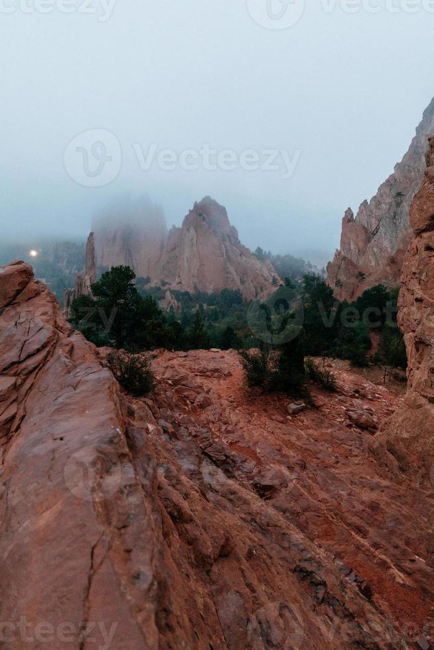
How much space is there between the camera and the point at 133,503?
82.6 inches

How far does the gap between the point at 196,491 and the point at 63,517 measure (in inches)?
75.6

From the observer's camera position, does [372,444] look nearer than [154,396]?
Yes

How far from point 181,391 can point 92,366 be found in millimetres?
4493

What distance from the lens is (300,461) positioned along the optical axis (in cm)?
570

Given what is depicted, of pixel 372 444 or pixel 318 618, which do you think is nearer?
pixel 318 618

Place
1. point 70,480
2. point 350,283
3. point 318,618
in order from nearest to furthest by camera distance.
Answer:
point 70,480, point 318,618, point 350,283

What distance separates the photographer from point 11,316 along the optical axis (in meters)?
5.32

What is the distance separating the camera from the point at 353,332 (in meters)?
22.2

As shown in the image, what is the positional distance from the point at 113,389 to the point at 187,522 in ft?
5.32

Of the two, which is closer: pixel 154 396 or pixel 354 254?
pixel 154 396

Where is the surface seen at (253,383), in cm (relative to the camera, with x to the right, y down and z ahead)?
(108, 172, 873)

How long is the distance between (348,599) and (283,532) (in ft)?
2.84

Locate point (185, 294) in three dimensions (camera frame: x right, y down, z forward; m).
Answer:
(-7.81, -7.64, 73.88)

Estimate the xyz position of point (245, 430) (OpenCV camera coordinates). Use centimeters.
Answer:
(63, 236, 666)

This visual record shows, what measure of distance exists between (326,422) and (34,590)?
675cm

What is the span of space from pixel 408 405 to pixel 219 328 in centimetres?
2843

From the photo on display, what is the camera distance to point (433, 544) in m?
4.25

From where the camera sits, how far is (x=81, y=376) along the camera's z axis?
364 centimetres

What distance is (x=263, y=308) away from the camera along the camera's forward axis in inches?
1769

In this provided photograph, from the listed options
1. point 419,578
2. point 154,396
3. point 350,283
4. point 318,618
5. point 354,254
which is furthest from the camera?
point 354,254

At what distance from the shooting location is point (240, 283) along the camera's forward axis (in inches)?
3100

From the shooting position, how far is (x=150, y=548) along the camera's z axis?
6.17 ft
